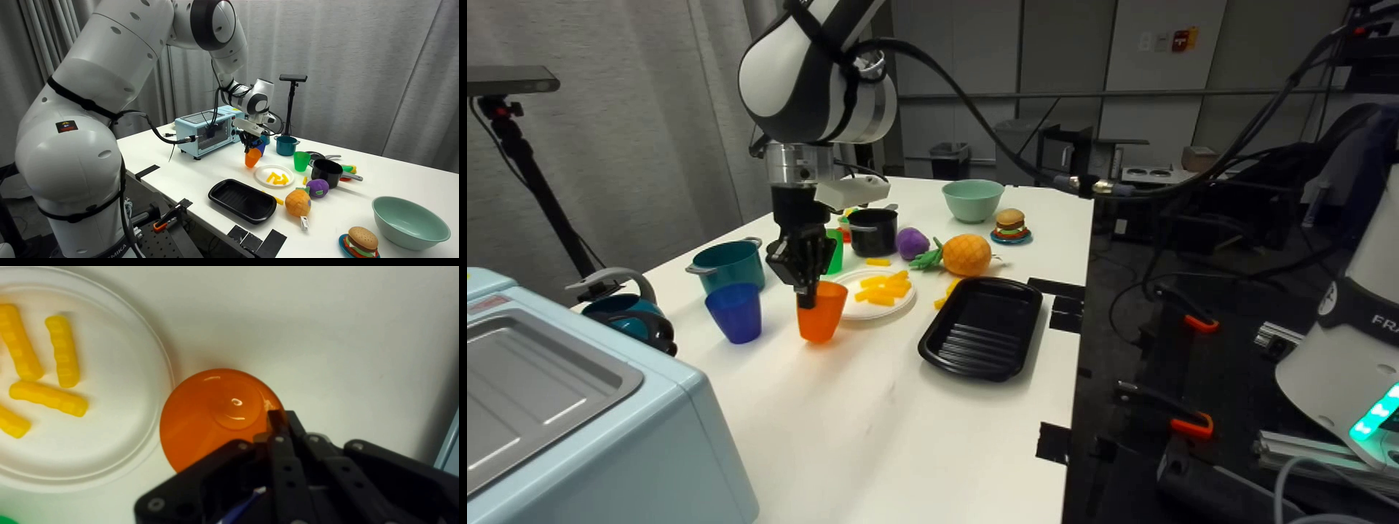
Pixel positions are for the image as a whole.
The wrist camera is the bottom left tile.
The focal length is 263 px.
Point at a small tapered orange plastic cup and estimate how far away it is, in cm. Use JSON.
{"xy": [212, 416], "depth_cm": 18.0}
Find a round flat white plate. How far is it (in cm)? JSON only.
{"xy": [118, 416], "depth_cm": 23.0}
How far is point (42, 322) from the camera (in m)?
0.20
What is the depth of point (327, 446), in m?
0.12
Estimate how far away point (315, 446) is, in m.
0.12
